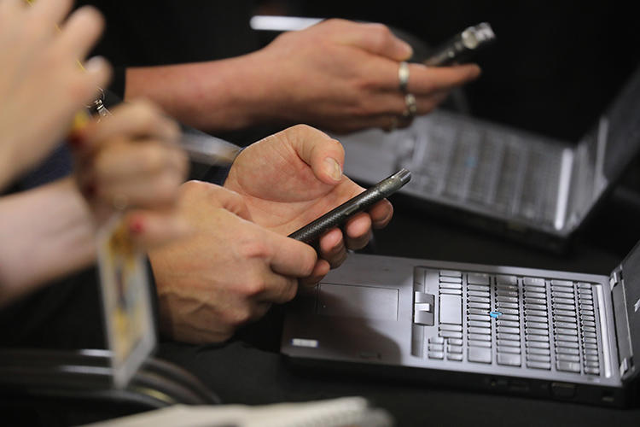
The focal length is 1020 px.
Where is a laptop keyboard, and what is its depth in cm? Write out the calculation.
Pixel: (509, 320)
Endpoints: (416, 305), (598, 336)
Span in the image = √((598 - 416)² + (336 - 305)²) = 185 px
Actual span ≈ 12.4 cm
Distance = focal length · actual span / span in the image = 1020 · 12.4 / 185 = 68.4 cm
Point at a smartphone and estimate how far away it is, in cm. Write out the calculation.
Pixel: (352, 207)
Endpoints: (295, 239), (410, 172)
Span in the image = √((410 - 295)² + (239 - 172)²) = 133 px
Actual span ≈ 9.0 cm
Distance = focal length · actual span / span in the image = 1020 · 9.0 / 133 = 69.0 cm
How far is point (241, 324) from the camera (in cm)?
69.9
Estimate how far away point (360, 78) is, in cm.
90.4
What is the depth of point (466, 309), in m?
0.69
